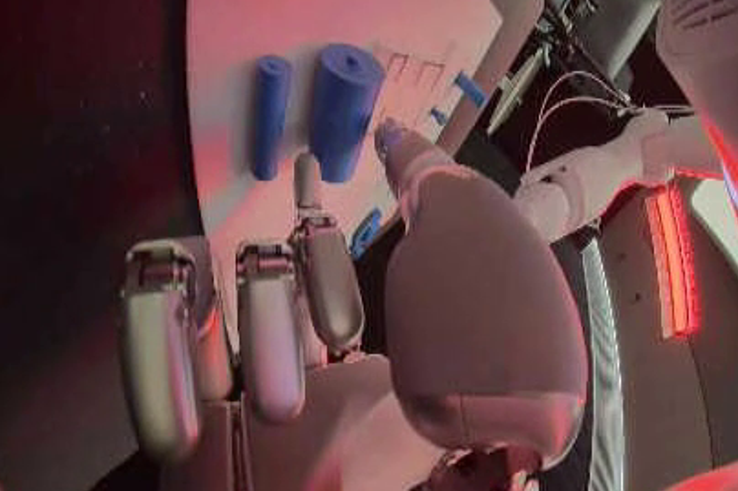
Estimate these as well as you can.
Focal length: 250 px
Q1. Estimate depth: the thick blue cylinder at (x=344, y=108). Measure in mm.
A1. 107 millimetres

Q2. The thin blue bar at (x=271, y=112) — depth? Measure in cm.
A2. 9.3 centimetres

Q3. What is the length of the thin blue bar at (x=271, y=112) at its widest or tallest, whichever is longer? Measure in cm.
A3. 4.7 centimetres

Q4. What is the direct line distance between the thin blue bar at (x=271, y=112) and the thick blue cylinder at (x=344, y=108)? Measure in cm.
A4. 3.3 centimetres

